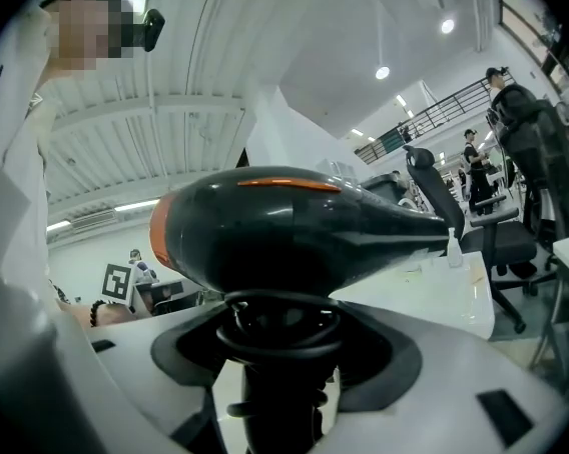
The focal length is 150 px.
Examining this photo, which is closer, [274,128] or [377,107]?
[274,128]

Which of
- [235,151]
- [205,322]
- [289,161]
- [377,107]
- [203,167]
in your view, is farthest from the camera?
[377,107]

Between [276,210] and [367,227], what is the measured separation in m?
0.048

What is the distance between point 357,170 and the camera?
323.8 centimetres

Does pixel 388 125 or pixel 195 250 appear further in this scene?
pixel 388 125

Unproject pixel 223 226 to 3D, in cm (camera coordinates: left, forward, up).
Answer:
(2.9, 6.9, 0.0)

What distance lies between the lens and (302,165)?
110.6 cm

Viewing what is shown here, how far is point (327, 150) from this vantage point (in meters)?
2.904

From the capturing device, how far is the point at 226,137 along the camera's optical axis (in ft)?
6.847

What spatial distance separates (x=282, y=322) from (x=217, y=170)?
348.5 centimetres

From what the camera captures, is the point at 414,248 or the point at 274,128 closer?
the point at 414,248

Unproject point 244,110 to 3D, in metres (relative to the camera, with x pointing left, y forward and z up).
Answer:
(0.475, 1.553, 1.418)

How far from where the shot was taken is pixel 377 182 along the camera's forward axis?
88.1 cm

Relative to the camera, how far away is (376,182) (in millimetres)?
882

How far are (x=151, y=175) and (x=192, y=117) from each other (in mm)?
1602

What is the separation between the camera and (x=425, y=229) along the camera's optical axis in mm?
80

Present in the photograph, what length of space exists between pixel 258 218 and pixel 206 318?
0.063 m

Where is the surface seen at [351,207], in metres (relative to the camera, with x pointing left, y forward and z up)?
(-0.034, 0.073, 0.010)

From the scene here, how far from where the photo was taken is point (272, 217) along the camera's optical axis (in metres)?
0.068

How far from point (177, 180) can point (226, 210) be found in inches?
135.17

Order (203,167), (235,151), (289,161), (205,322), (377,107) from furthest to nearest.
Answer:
(377,107) → (203,167) → (235,151) → (289,161) → (205,322)

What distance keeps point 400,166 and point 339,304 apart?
6372 millimetres

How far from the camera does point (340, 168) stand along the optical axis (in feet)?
8.725
